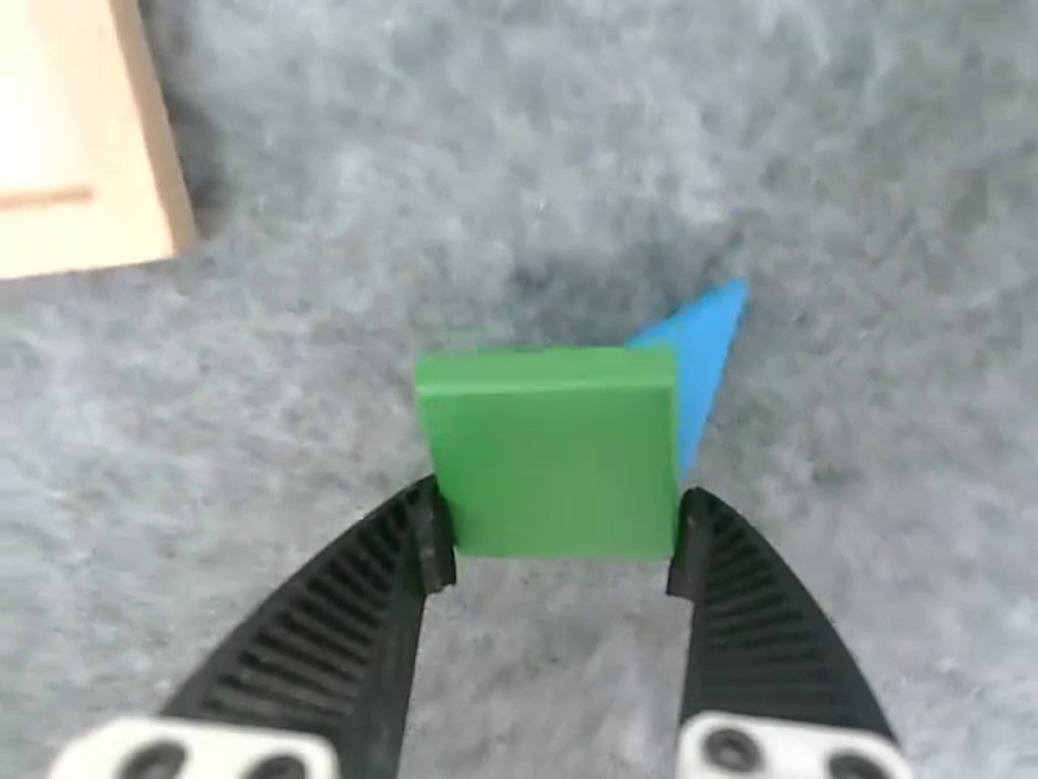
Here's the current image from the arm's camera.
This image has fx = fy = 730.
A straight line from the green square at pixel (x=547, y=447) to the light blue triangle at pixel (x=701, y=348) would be 3 centimeters long.
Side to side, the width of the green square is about 4 centimeters.
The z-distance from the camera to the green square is 11 centimeters.
